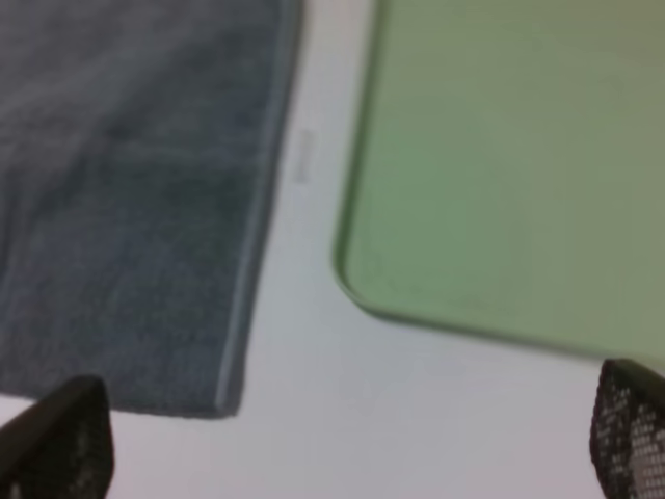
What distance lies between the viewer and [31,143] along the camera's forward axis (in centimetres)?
42.1

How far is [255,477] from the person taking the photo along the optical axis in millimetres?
360

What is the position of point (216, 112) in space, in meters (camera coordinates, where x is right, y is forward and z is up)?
(-0.081, 0.434, 0.094)

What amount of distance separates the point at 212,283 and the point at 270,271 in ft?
0.12

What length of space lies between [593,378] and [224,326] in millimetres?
222

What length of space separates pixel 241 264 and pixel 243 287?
0.01m

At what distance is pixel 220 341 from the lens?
1.261 ft

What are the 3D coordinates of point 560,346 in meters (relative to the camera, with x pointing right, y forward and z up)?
(0.135, 0.382, -0.058)

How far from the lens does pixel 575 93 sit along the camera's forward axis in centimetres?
43.9

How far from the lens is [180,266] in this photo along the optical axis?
0.40 metres

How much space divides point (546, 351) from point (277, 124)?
227 mm

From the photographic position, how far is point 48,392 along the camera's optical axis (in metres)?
0.38

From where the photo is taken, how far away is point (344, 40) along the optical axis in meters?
0.46

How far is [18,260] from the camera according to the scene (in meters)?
0.40

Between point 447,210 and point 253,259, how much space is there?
0.13 m

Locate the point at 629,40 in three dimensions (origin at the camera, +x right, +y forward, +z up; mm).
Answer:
(208, 453, 149)

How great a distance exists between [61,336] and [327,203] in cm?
18.4

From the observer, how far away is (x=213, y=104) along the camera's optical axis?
43.6 centimetres
